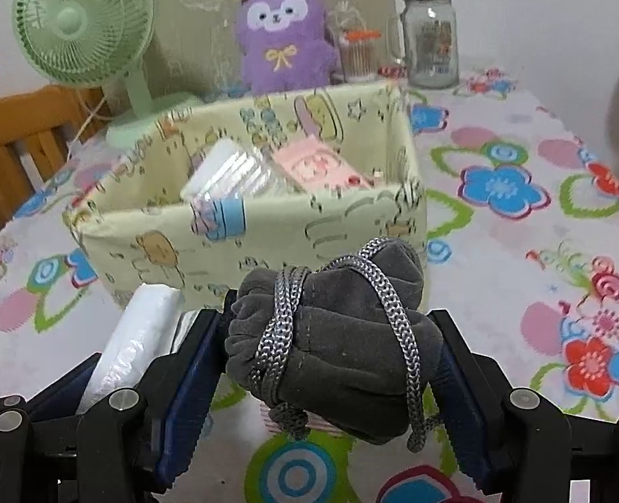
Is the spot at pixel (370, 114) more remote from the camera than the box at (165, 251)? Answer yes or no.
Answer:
Yes
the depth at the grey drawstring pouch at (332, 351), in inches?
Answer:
3.9 inches
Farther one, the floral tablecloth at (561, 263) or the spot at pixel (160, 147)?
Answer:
The spot at pixel (160, 147)
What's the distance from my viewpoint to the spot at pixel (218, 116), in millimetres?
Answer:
310 millimetres
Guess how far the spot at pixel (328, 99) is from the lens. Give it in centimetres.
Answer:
29.4 centimetres
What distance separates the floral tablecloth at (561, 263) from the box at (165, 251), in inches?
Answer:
9.8 inches
